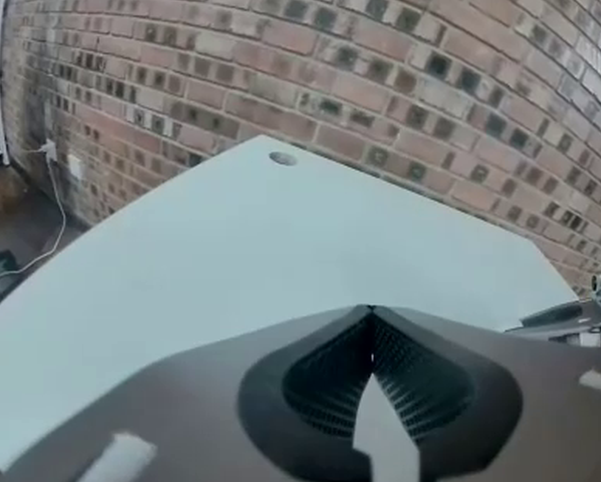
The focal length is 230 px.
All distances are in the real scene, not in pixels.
> how far between the spot at column 532, row 157 and the spot at column 240, row 101
29 inches
> Would you say the spot at column 408, row 68 or the spot at column 240, row 101 is farther from the camera?
the spot at column 240, row 101
> Calculate the distance from the spot at column 516, row 44 to the spot at column 408, row 68.
10 inches
> Can you tell how far the spot at column 474, row 154 is from the camera?
16 inches
> Which is nearer in depth, the spot at column 532, row 157 or the spot at column 516, row 44?
the spot at column 516, row 44
> Taking depth into account, what's the distance between the spot at column 474, row 154 and the spot at column 465, row 223?
7 inches
> how far away is the spot at column 465, row 223 from the camera in this shot
17 inches
> How much distance separates the camera from the spot at column 533, row 129?
13 inches
